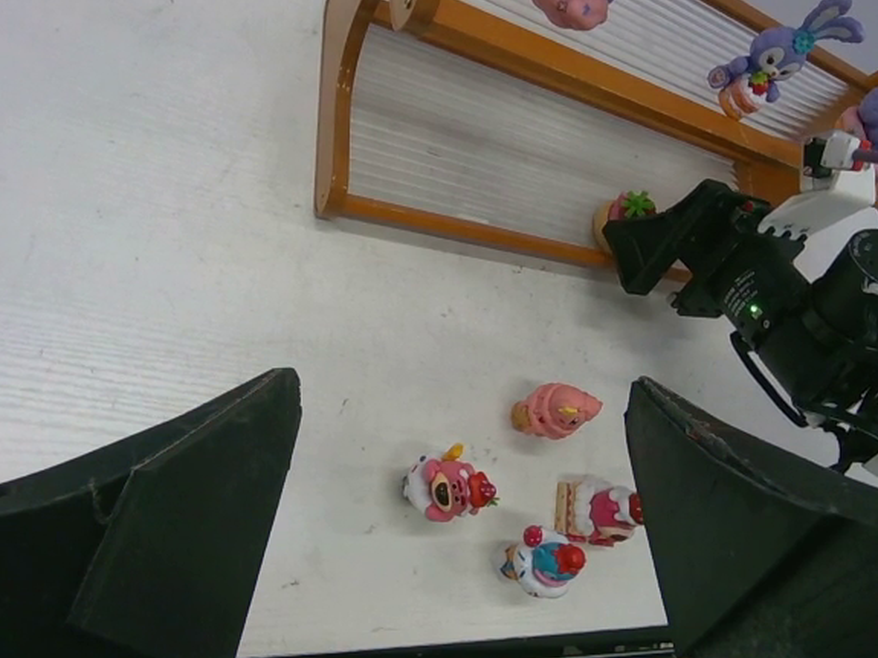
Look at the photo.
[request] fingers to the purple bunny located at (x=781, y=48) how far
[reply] 0.353m
